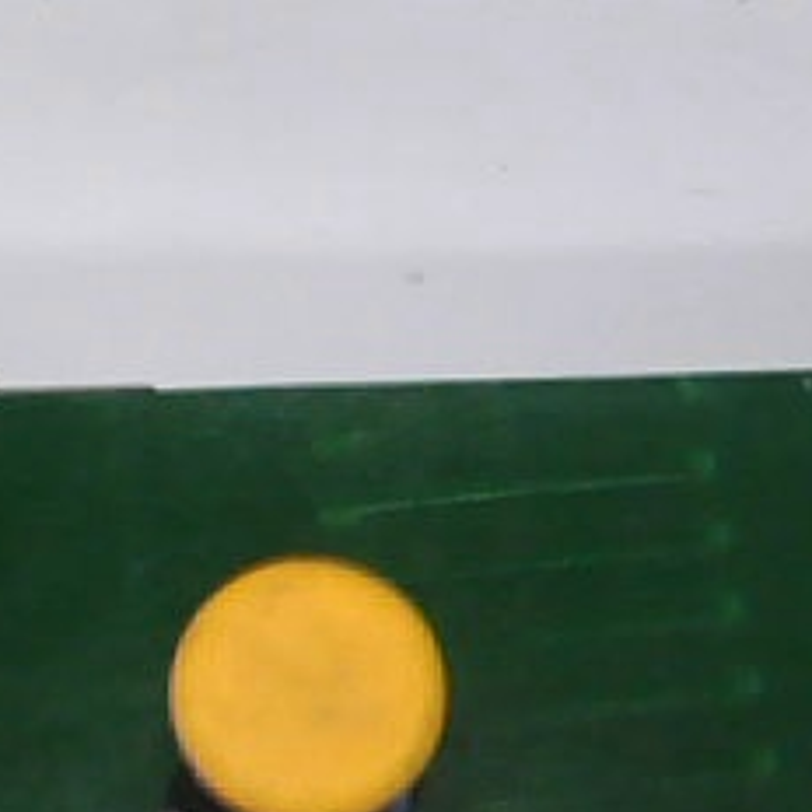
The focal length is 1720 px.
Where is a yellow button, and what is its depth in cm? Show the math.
Pixel: (309, 666)
Endpoints: (173, 694), (446, 694)
Apparent span = 446 − 173 = 273 px
Actual span ≈ 4.1 cm
Depth = focal length × actual span / apparent span = 1720 × 4.1 / 273 = 25.8 cm
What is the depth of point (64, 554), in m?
0.323
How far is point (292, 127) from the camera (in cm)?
45.7
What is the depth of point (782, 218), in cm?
45.7
